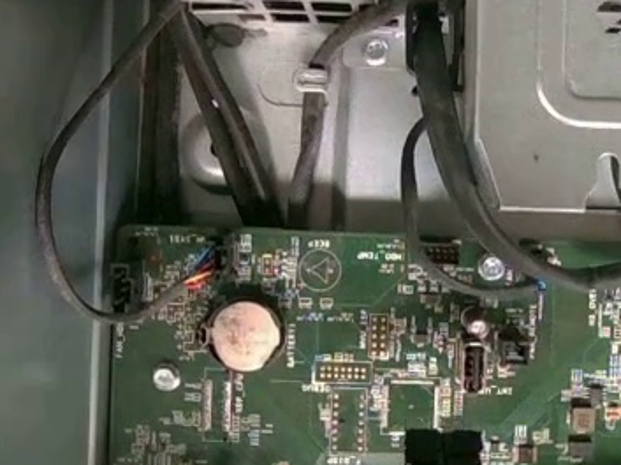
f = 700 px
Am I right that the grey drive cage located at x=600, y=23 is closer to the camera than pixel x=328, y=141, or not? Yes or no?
Yes.
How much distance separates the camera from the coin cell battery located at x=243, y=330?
Approx. 20.5 cm.
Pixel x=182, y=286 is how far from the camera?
Approx. 19.3 cm.
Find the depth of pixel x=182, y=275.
Approx. 21.3 cm.
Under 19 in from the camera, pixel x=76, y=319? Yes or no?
Yes.
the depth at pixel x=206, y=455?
Approx. 21.5 cm.
